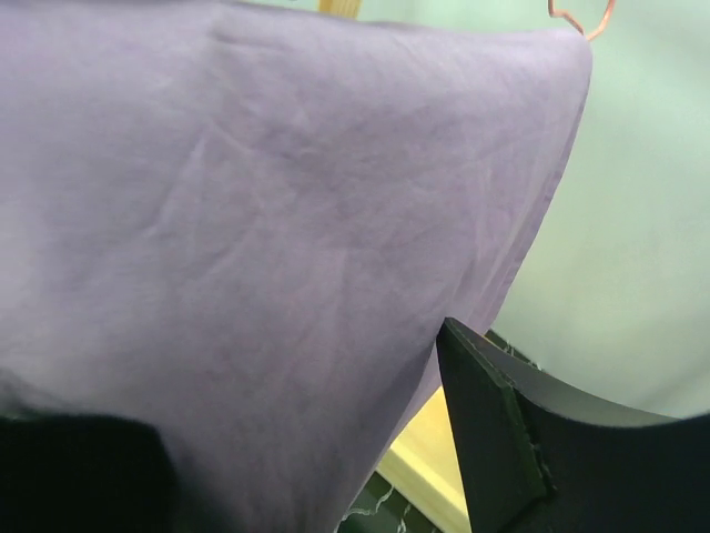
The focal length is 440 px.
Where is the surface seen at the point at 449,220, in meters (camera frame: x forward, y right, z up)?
(0.124, 0.026, 0.015)

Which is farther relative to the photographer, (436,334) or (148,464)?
(436,334)

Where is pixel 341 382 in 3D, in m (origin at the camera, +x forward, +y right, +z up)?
(0.102, -0.004, -0.026)

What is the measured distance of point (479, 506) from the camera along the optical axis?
3.98 inches

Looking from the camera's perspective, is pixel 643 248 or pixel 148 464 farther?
pixel 643 248

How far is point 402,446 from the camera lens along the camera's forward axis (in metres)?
0.46

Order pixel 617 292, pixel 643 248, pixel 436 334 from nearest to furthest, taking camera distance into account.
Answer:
pixel 436 334 → pixel 643 248 → pixel 617 292

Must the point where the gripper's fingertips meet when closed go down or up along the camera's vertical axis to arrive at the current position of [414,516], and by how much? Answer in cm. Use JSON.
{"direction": "down", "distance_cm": 24.3}

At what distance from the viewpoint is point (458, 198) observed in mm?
126

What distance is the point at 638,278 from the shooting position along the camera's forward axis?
54.2 centimetres

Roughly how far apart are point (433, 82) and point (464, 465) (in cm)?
10.1

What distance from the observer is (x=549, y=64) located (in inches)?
6.52

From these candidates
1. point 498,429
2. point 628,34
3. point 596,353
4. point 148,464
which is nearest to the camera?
point 148,464

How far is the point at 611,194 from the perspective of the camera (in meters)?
0.52

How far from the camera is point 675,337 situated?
0.55 m

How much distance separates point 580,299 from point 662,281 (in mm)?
101

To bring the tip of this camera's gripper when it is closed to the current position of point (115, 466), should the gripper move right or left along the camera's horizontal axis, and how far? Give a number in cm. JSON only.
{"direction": "left", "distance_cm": 2.9}

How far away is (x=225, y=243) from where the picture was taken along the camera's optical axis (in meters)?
0.07

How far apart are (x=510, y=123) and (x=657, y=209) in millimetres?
464

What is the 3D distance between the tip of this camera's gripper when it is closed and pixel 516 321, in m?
0.58

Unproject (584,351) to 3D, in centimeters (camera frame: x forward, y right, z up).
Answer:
(63.0, 32.8, -11.7)

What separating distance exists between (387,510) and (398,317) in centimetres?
41.9

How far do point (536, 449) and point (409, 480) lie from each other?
1.419ft

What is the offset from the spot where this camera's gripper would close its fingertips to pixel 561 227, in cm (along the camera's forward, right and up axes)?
(42.4, 27.0, 7.8)

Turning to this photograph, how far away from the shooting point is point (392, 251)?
0.358ft

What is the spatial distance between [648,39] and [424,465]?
1.624ft

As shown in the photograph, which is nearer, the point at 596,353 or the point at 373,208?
the point at 373,208
